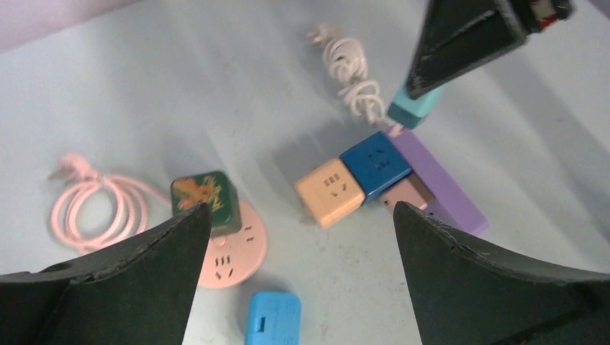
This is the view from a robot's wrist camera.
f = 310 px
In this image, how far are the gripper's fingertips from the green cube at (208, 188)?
17.8 centimetres.
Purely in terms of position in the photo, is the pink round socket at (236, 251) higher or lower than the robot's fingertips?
Lower.
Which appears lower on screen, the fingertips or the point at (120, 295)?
The point at (120, 295).
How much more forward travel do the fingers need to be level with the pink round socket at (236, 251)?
6.8 centimetres.
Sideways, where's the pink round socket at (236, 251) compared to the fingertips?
7.5 centimetres to the left.
